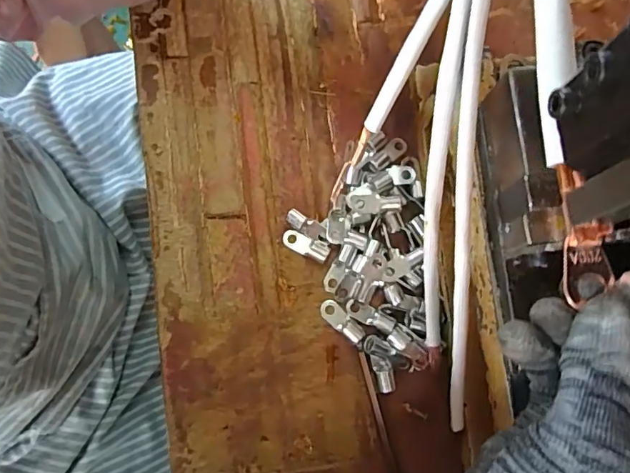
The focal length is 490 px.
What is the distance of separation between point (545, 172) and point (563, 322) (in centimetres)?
6.2

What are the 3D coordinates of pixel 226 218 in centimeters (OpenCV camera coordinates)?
(-5.9, -1.1, 32.6)

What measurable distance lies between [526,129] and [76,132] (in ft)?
1.264

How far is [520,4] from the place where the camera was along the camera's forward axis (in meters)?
0.373

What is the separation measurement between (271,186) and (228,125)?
5.2cm

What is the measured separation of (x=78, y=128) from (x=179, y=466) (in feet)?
1.017

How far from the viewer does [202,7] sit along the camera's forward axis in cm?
35.5

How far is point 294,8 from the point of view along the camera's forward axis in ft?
1.192

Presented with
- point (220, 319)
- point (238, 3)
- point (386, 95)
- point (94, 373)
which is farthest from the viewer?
point (94, 373)

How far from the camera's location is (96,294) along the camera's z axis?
0.395 metres

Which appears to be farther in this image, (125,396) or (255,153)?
(125,396)

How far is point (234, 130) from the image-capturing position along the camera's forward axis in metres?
0.337

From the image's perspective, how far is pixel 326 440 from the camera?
298 mm

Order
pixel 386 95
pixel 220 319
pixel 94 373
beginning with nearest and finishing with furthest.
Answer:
1. pixel 386 95
2. pixel 220 319
3. pixel 94 373

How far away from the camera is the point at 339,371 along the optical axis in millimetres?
307

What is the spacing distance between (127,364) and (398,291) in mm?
298

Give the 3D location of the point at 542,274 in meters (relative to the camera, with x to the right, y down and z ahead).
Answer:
(0.102, 0.018, 0.224)

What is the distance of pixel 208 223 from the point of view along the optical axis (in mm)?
324

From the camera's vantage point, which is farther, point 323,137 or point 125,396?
point 125,396

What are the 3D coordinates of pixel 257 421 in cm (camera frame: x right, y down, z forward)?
(-3.6, 11.3, 29.8)

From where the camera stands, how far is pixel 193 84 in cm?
34.2

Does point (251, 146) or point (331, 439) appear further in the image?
point (251, 146)

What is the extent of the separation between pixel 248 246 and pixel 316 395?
0.339ft
